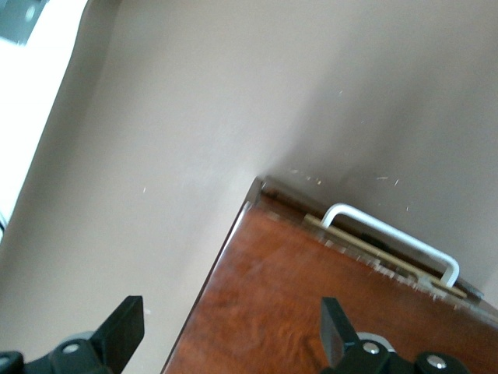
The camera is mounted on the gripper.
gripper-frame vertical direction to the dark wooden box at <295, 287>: down
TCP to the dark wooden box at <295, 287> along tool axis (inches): 5.0
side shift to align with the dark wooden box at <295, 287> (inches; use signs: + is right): 2.1
